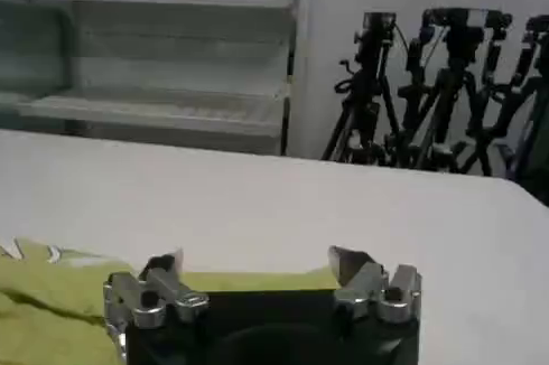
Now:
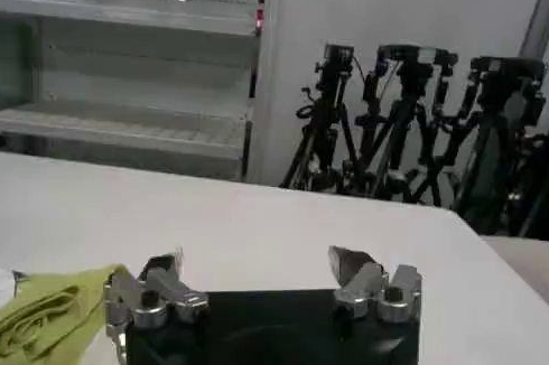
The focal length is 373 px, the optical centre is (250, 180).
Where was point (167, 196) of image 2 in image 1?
[210, 173]
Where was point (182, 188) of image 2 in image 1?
[224, 165]
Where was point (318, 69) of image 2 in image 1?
[357, 40]
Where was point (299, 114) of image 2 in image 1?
[338, 89]
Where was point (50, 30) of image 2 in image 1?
[87, 16]
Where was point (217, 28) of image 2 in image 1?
[252, 2]
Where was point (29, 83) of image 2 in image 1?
[69, 69]
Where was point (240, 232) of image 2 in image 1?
[286, 207]
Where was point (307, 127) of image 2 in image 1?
[347, 101]
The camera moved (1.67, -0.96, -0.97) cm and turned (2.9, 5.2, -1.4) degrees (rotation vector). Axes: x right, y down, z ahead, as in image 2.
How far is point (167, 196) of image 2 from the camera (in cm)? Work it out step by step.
Match in image 1: (210, 173)
Lens distortion: small
Without the rotation = (210, 173) rotated by (-2.9, -5.2, 1.4) degrees = (175, 191)
Shift in x = 175 - 167 = 8 px, too small to triangulate
Depth ≈ 61.9 cm
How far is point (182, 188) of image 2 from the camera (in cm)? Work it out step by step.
Match in image 1: (224, 165)
Lens distortion: small
Without the rotation = (224, 165) rotated by (-2.9, -5.2, 1.4) degrees = (190, 183)
Shift in x = 190 - 182 = 8 px, too small to triangulate
Depth ≈ 65.7 cm
